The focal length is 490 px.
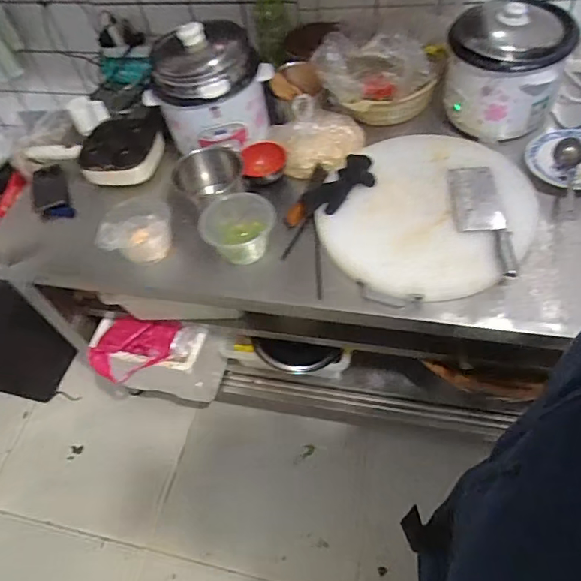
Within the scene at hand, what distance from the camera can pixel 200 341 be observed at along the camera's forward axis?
1274 mm

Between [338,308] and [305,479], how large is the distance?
773mm

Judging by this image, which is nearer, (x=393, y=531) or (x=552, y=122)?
(x=552, y=122)

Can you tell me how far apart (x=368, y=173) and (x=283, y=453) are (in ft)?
2.985

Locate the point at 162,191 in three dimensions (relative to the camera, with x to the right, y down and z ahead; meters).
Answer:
(-0.263, -0.204, 1.008)

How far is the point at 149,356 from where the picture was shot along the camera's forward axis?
1.276m

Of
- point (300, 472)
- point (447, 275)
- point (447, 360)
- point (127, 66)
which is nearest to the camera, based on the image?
point (447, 275)

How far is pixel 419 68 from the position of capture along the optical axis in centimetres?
102.8

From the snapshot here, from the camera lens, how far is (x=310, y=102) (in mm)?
1072

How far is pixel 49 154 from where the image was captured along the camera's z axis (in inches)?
46.27

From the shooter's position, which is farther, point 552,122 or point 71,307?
point 71,307

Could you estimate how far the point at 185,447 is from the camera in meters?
1.541

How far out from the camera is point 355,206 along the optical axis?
0.979 metres

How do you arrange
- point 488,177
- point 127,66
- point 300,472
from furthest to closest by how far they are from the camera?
point 300,472
point 127,66
point 488,177

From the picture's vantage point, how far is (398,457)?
1.389 m

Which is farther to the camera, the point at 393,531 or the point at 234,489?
the point at 234,489

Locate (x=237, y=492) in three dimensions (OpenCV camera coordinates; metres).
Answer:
(-0.158, 0.606, 1.469)

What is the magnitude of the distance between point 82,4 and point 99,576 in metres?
1.531

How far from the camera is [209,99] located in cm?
98.0

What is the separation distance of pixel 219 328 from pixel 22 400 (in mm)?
909

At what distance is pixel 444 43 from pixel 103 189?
80.9 centimetres

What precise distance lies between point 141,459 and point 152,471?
55 mm

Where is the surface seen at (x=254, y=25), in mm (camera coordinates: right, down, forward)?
(-89, -662, 1228)
